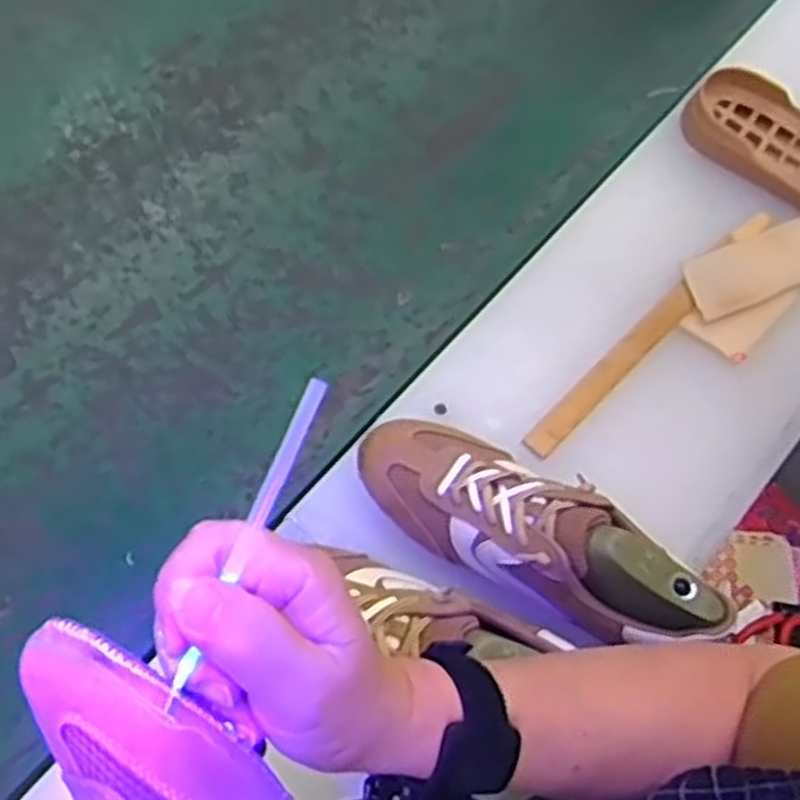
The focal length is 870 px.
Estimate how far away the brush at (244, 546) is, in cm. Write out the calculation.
Opposite edges: (322, 379), (167, 714)
Physical size parallel to the image plane ≈ 12.6 cm
Apparent size = √((322 − 167)² + (714 − 379)²) = 369 px
Depth = focal length × physical size / apparent size = 870 × 12.6 / 369 = 29.7 cm
